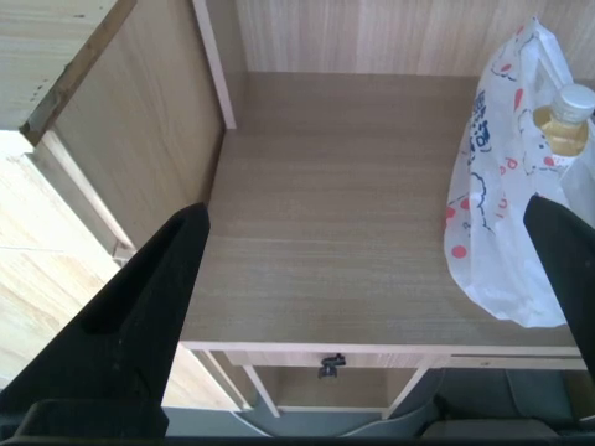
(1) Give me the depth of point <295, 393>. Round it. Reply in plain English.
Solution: Maybe 99 cm.
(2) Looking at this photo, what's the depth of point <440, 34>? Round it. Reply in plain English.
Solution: I'd say 64 cm.
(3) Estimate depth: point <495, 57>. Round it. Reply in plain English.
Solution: It's 54 cm away.
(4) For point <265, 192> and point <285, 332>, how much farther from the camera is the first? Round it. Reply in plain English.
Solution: Just about 12 cm.
